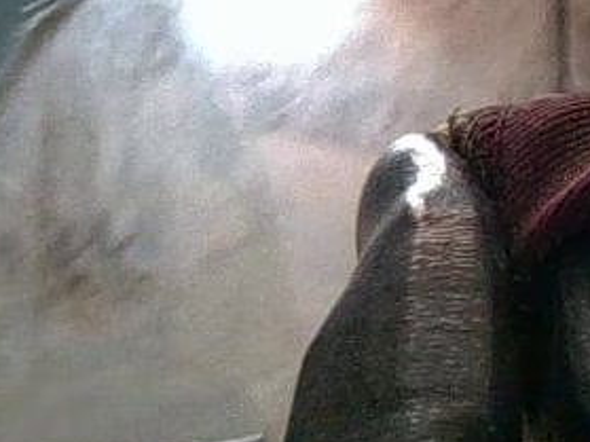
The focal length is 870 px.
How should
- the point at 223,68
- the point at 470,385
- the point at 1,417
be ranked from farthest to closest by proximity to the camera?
the point at 223,68, the point at 1,417, the point at 470,385

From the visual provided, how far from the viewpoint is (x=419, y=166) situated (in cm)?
8.1

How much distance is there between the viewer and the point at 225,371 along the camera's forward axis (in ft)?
3.08

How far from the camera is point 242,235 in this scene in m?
1.07

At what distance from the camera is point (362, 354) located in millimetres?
65

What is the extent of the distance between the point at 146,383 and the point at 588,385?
2.996 ft

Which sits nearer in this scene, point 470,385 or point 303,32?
point 470,385

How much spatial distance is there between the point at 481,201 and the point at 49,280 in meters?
1.03

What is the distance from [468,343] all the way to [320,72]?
1223mm

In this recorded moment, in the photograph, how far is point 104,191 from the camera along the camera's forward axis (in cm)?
115.1

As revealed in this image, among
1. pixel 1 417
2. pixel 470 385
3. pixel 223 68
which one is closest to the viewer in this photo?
pixel 470 385

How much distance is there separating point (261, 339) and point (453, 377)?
2.977ft

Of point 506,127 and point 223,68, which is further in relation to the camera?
point 223,68

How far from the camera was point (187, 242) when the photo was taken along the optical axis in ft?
3.51

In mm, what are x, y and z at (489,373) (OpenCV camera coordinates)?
(14, 11, 61)

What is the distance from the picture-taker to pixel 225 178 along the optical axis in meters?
1.14

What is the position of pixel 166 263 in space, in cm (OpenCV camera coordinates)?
(-14.6, 4.7, 105.4)

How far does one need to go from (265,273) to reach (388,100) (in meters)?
0.33

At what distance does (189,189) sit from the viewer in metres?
1.13

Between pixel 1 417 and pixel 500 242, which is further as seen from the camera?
pixel 1 417

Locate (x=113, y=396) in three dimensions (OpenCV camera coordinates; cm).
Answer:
(-18.0, 17.7, 94.2)

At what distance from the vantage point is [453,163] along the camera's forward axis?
3.13 inches

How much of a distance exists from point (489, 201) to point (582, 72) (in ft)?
3.93
